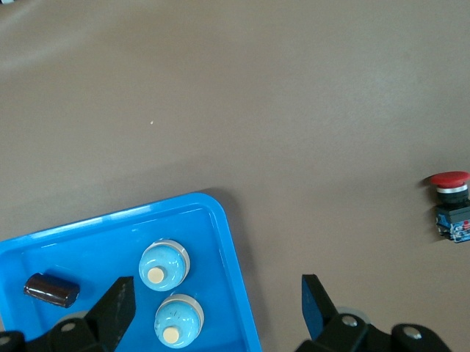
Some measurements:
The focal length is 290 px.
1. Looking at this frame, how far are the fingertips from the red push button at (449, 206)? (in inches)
approx. 12.2 in
